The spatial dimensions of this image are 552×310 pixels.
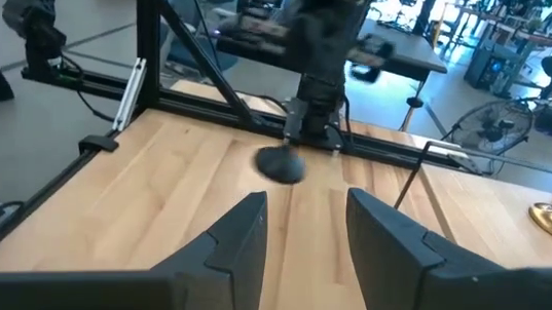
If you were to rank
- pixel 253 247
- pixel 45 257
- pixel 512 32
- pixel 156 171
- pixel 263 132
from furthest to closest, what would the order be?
pixel 512 32
pixel 263 132
pixel 156 171
pixel 45 257
pixel 253 247

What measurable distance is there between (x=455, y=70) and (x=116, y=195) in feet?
18.09

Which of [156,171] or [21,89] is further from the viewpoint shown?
[21,89]

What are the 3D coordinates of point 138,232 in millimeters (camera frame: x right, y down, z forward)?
(-183, 103, 445)

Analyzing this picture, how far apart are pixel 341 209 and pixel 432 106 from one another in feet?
11.22

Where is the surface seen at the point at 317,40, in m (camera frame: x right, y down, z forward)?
(0.044, -0.123, 0.354)

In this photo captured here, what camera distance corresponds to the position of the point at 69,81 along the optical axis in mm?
718

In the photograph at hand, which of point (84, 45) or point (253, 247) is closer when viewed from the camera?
point (253, 247)

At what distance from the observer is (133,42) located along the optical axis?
3.31m

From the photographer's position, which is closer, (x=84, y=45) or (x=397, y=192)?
(x=397, y=192)

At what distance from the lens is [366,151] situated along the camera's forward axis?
0.71 metres

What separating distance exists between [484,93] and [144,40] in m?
4.79

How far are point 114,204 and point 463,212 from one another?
1.481ft

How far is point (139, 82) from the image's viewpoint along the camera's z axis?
2.141 ft

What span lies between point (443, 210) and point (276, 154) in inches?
13.75

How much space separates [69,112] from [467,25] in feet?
16.69

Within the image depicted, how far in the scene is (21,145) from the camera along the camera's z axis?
1766 mm

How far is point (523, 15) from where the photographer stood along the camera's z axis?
4096 millimetres

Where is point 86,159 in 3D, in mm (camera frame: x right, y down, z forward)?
(-310, 7, 545)

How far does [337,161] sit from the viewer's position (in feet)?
2.25

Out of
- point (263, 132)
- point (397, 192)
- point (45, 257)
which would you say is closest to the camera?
point (45, 257)

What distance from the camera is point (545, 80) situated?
3916 mm

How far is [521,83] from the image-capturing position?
4072mm
